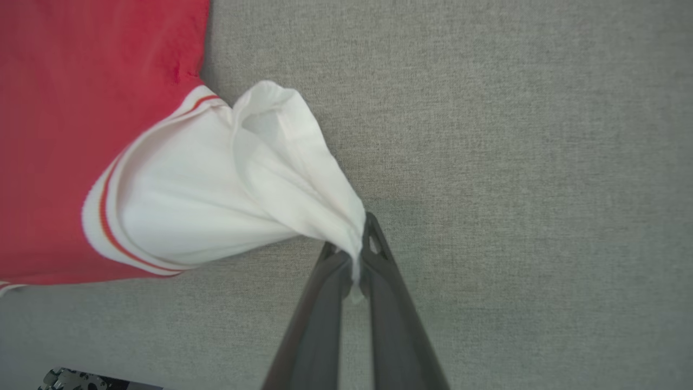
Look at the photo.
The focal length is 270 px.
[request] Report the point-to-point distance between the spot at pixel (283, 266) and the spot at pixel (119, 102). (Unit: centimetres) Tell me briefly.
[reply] About 14.4 cm apart.
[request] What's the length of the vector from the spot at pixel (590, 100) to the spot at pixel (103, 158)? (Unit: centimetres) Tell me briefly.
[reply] About 28.8 cm, straight-line.
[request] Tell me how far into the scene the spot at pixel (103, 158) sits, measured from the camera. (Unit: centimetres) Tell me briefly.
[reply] Close to 16.0 cm.
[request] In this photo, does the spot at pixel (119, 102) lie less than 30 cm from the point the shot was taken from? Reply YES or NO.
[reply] YES
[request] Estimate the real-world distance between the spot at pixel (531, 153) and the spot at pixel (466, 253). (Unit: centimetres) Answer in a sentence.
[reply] It's about 6.6 cm.
